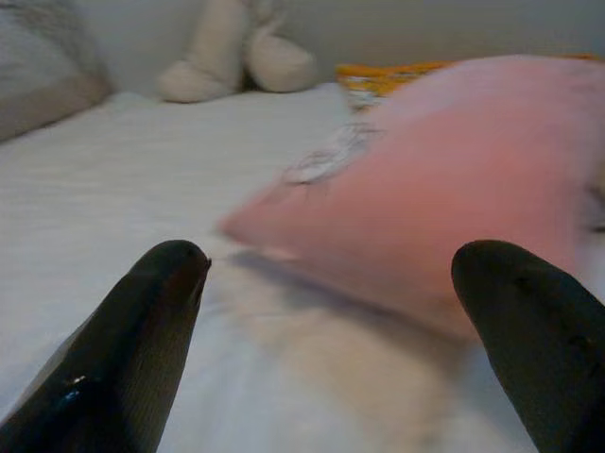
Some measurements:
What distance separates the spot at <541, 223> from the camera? Estimated at 0.203 m.
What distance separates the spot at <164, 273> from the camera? Estimated at 0.079 m.
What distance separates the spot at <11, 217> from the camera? Estimated at 0.500 m.
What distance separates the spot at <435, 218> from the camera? Estimated at 0.218 m.
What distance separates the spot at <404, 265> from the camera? Estimated at 0.228 m.
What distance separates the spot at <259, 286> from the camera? Estimated at 0.334 m.
